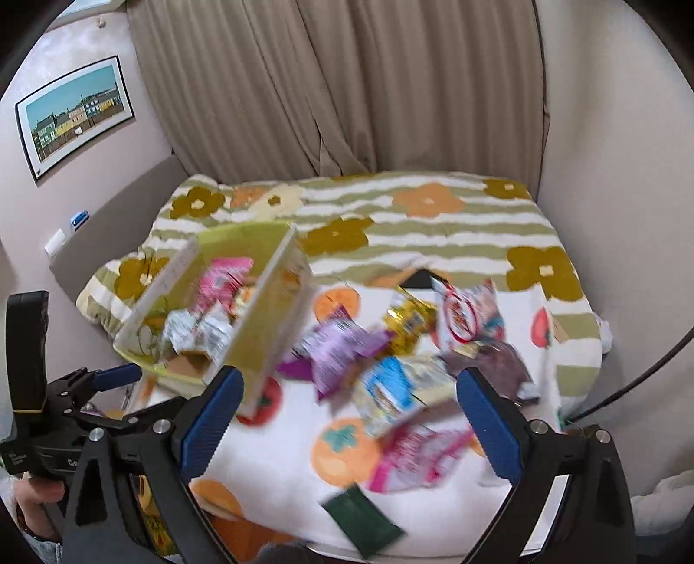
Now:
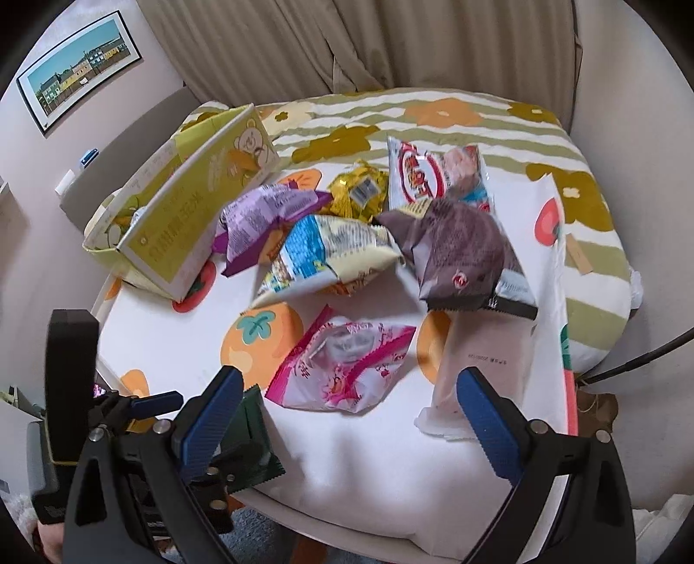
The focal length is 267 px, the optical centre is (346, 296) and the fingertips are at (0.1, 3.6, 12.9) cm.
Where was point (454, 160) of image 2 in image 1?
[485, 302]
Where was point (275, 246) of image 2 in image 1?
[354, 375]
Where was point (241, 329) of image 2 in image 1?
[328, 441]
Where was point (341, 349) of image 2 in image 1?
[432, 450]
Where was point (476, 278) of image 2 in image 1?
[511, 395]
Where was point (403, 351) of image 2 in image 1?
[467, 442]
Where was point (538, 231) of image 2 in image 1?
[534, 335]
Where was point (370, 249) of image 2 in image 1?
[446, 385]
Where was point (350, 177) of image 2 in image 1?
[401, 311]
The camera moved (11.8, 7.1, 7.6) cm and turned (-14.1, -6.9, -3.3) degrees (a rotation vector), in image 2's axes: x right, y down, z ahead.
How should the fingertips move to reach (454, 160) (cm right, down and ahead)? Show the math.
In image 1: (485, 302)
Lens distortion: too large to triangulate
Estimated depth ~ 20.8 cm
Right of the camera ~ 9.9 cm
Down from the camera ~ -12.5 cm
From the fingertips = (right, down, depth) - fingertips = (9.9, -12.5, 20.8) - (0.1, 3.6, 12.9) = (9.8, -16.1, 7.9) cm
Would the fingertips close on that exact spot? no
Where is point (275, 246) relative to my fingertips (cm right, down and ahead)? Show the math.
In image 1: (354, 375)
Lens distortion: small
With the camera's turn undone = (354, 375) rotated by (14.1, 6.9, 3.3) degrees = (383, 309)
Parallax in x = 383 - 275 = 108 px
Pixels from centre = 383 - 346 = 37 px
Depth = (focal length * move right - pixels from centre * move ahead) / parallax = (267 * 11.8 - 37 * 7.6) / 108 = (3150.6 - 281.2) / 108 = 2869.4 / 108 = 26.6 cm
Right of the camera ~ -7.4 cm
Down from the camera ~ -5.2 cm
From the fingertips = (right, down, depth) - fingertips = (-7.4, -5.2, 26.6) - (0.1, 3.6, 12.9) = (-7.5, -8.8, 13.7) cm
Would the fingertips close on that exact spot? no
